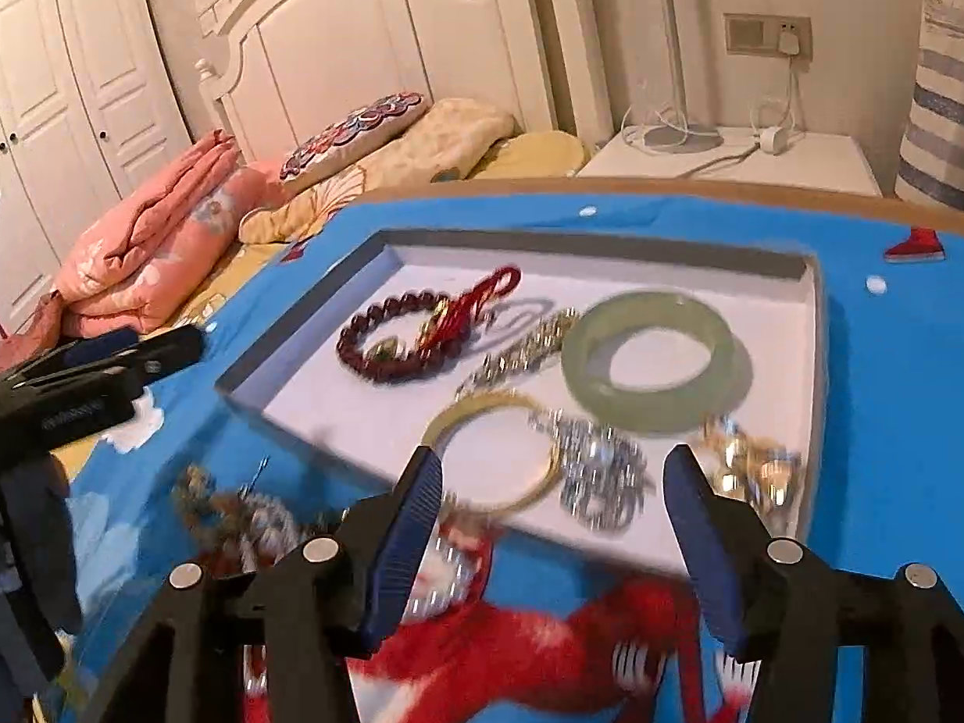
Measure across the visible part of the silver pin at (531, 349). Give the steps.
Real size ≈ 6.8 cm
Edges: (463, 396), (576, 319)
Apparent size = √((576 - 463)² + (396 - 319)²) = 137 px
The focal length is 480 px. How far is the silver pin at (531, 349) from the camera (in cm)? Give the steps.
Distance = focal length · real size / apparent size = 480 · 6.8 / 137 = 23.8 cm
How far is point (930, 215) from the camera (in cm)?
27.3
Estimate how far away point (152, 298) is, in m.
0.751
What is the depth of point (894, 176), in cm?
78.2
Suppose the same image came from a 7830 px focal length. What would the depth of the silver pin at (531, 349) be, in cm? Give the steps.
Distance = focal length · real size / apparent size = 7830 · 6.8 / 137 = 388.6 cm
